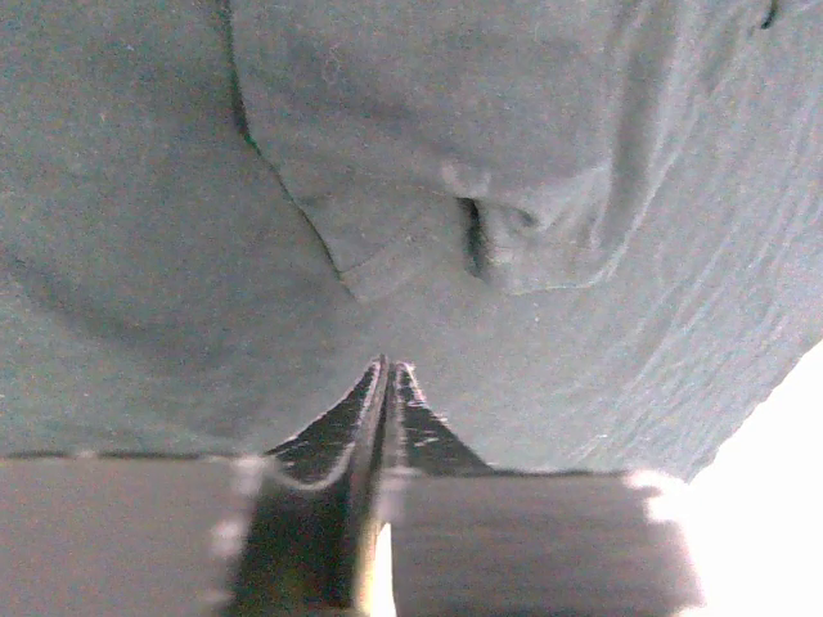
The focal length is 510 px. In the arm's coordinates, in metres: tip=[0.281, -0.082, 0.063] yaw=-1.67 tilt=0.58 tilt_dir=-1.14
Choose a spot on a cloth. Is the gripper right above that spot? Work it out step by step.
Cloth: pixel (193, 193)
Spot straight below the gripper: (326, 290)
Offset right in the image ~ -0.038 m
Offset up in the image ~ 0.044 m
Image right, in the arm's axes = (cos(yaw), sin(yaw)) = (cos(-1.67), sin(-1.67)) = (-0.099, -0.995)
Image up, in the arm's axes = (-sin(yaw), cos(yaw)) = (0.995, -0.099)
Move = offset right * image right + offset up * image up = -0.038 * (-0.099, -0.995) + 0.044 * (0.995, -0.099) = (0.048, 0.033) m
Goal = tip + move = (0.281, -0.082) + (0.048, 0.033) = (0.329, -0.049) m
Distance to move = sqrt(0.048**2 + 0.033**2) = 0.058 m
Lined up (within 0.02 m)? 0.058 >= 0.02, so no
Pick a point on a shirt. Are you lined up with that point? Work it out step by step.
Shirt: pixel (386, 244)
Spot straight below the gripper: (326, 290)
Offset right in the image ~ 0.024 m
Offset up in the image ~ 0.014 m
Image right, in the arm's axes = (cos(yaw), sin(yaw)) = (cos(-1.67), sin(-1.67)) = (-0.099, -0.995)
Image up, in the arm's axes = (-sin(yaw), cos(yaw)) = (0.995, -0.099)
Move = offset right * image right + offset up * image up = 0.024 * (-0.099, -0.995) + 0.014 * (0.995, -0.099) = (0.012, -0.025) m
Goal = tip + move = (0.281, -0.082) + (0.012, -0.025) = (0.293, -0.107) m
Distance to move = sqrt(0.012**2 + (-0.025)**2) = 0.028 m
Lined up (within 0.02 m)? 0.028 >= 0.02, so no
